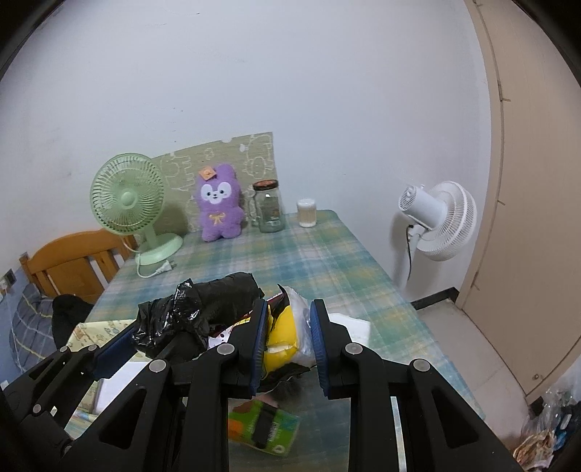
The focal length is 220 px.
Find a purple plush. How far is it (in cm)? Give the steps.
Location: (216, 195)
Edges: (198, 206), (239, 198)
Size in pixels = √((239 - 198)² + (206 - 198)²) = 42 px
True size ≈ 12.2 cm
Depth = focal length × true size / size in pixels = 220 × 12.2 / 42 = 63.9 cm
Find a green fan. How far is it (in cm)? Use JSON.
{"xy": [128, 190], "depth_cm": 42.9}
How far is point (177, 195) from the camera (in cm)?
65.8
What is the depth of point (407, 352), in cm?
26.2
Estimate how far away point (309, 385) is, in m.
0.248
